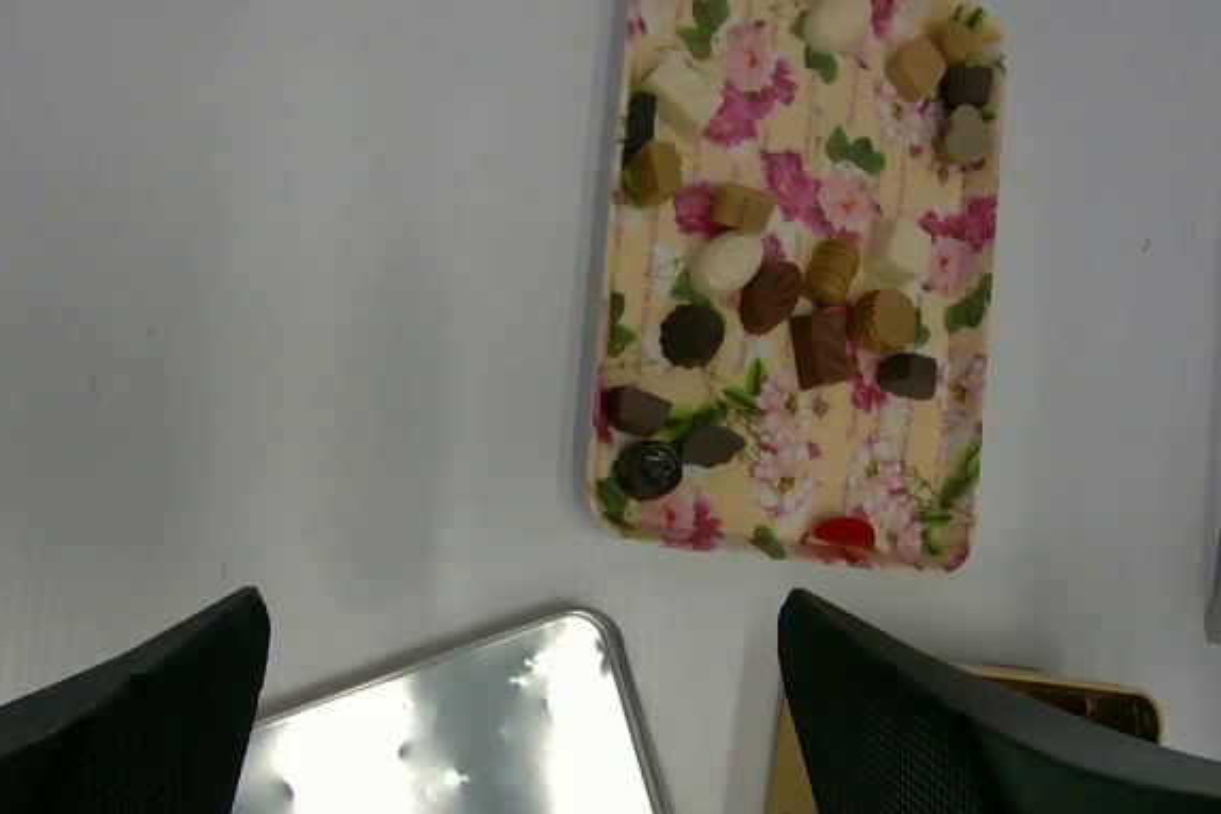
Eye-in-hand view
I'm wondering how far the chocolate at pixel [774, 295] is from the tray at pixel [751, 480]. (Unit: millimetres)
86 millimetres
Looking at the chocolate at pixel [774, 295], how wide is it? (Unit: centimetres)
2.4 centimetres
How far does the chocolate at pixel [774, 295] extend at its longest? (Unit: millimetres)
36 millimetres
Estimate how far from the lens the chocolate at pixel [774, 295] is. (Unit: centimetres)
38.4 centimetres
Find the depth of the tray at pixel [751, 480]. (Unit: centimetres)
39.4 centimetres
